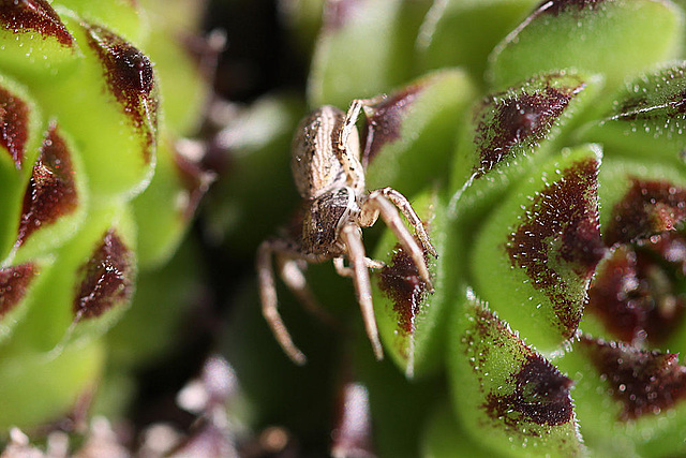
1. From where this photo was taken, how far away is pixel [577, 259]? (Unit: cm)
3.8 cm
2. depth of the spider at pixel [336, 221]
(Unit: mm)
41 mm
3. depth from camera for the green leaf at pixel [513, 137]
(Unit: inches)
1.5 in
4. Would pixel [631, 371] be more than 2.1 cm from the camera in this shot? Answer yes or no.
yes
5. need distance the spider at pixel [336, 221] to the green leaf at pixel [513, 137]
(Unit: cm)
0.7 cm
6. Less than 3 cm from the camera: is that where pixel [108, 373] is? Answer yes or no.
no
